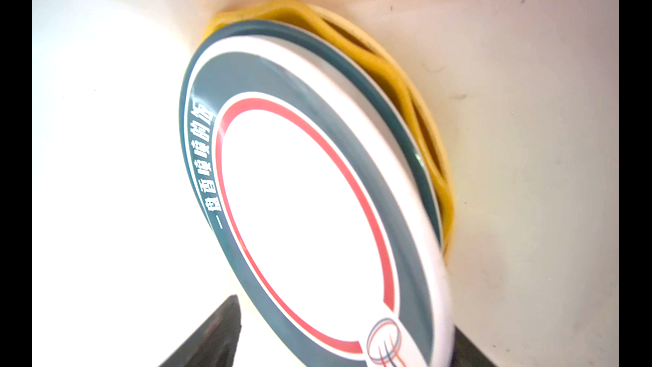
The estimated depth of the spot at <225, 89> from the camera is 116 millimetres.
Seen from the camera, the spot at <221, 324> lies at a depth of 82 millimetres.
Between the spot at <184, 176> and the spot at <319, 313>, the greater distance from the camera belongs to the spot at <184, 176>.
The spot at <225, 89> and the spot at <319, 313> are 132 millimetres apart.
